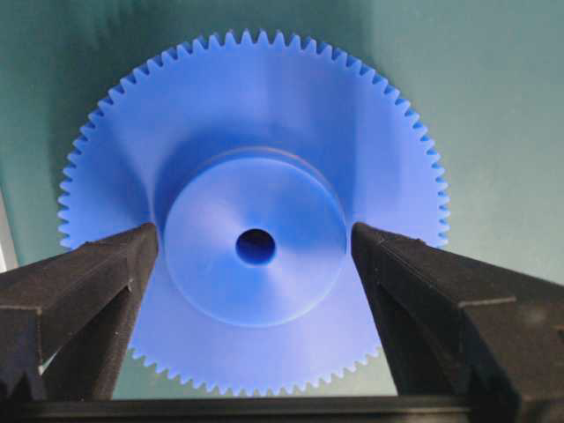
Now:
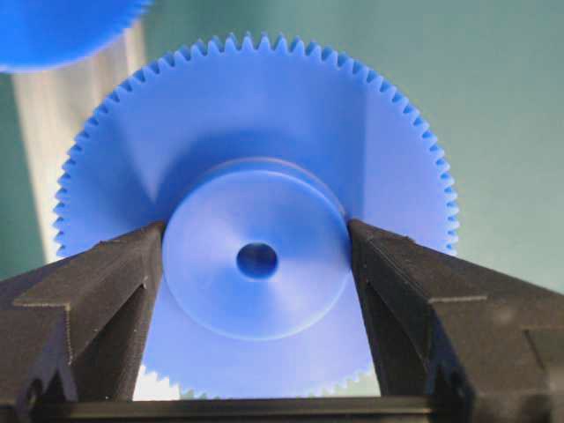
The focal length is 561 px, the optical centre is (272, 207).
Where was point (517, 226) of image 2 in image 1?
out of view
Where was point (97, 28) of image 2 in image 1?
out of view
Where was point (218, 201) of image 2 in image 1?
moved
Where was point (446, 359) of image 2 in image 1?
on the gripper
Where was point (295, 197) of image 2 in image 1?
moved
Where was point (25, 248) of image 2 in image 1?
out of view
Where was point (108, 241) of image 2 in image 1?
moved
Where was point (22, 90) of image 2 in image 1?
out of view
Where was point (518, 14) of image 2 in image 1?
out of view
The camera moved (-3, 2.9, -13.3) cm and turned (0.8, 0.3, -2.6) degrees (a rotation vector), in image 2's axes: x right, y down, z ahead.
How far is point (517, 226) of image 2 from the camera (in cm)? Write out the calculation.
In image 1: out of view, so can't triangulate
Estimated depth ~ 35.4 cm
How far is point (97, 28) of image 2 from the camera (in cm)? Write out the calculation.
In image 1: out of view, so can't triangulate
Estimated depth ~ 26.1 cm
